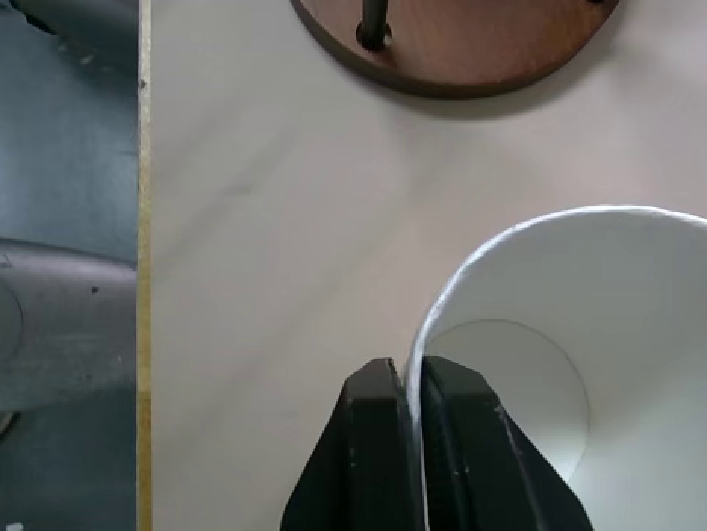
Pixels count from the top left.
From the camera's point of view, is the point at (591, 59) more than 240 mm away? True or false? false
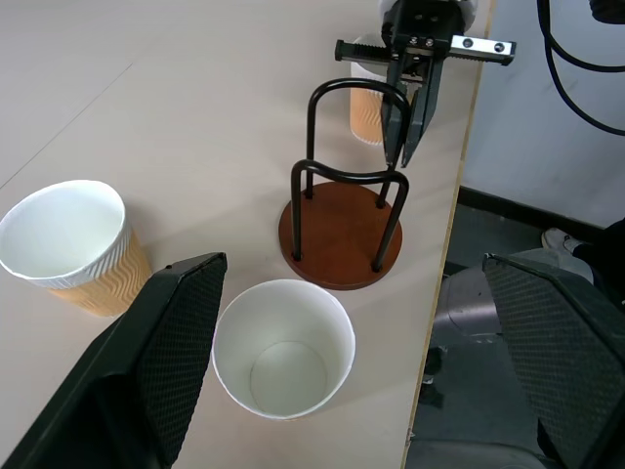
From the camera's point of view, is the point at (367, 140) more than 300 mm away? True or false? true
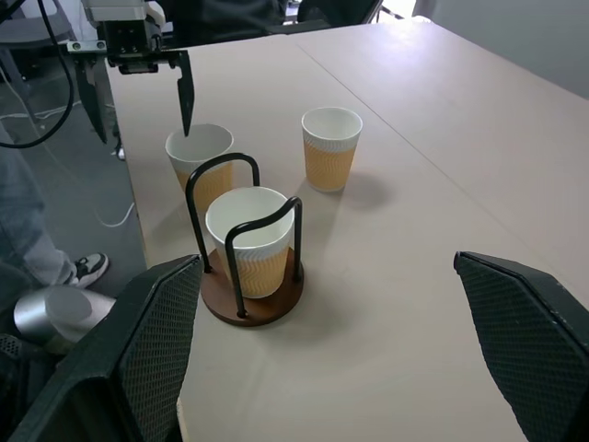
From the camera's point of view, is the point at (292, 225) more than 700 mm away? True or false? false
